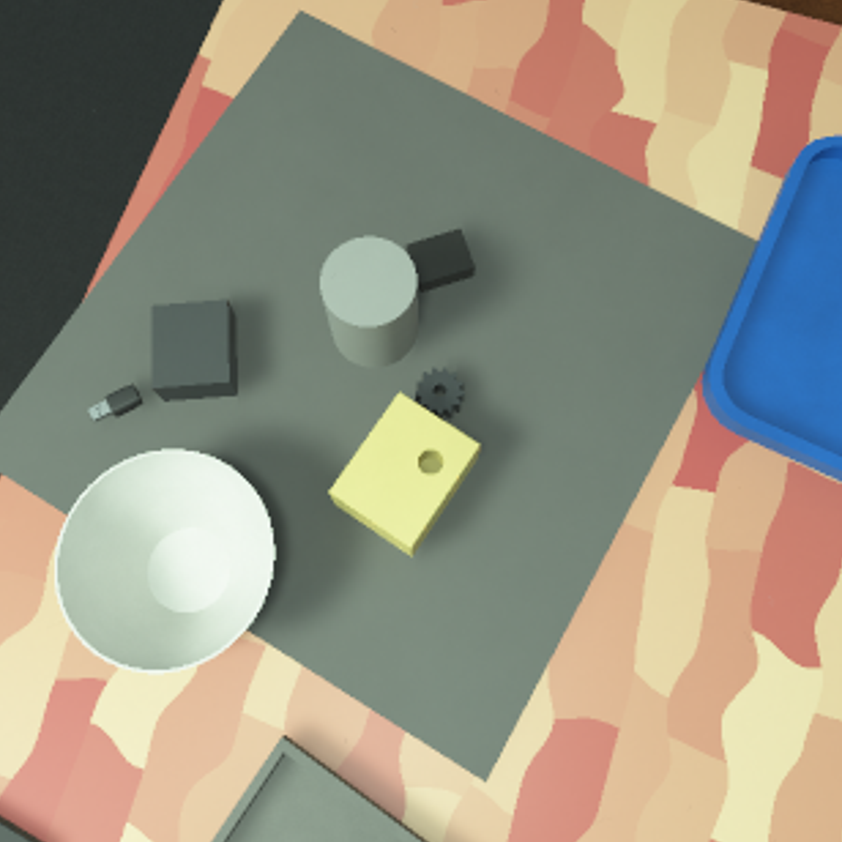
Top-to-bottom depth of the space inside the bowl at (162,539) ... 2 inches
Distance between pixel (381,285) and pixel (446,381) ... 3 inches
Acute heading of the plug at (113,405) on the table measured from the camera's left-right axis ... 28°
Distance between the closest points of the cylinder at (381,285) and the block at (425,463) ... 1 inch
